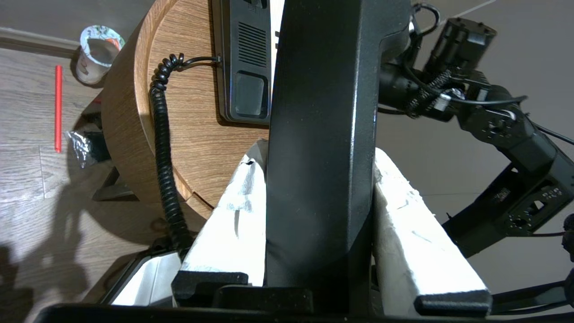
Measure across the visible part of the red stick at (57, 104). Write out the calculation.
Real size ≈ 23.6 cm
Edge pixels: (57, 152), (58, 65)
Apparent size = √((58 − 57)² + (152 − 65)²) = 87 px
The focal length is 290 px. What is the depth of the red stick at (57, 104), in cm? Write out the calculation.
Depth = focal length × real size / apparent size = 290 × 23.6 / 87 = 78.7 cm
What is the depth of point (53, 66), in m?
0.747
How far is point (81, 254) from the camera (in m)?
0.737
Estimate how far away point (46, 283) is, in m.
0.682
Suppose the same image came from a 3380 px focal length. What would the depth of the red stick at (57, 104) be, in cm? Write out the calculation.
Depth = focal length × real size / apparent size = 3380 × 23.6 / 87 = 916.9 cm
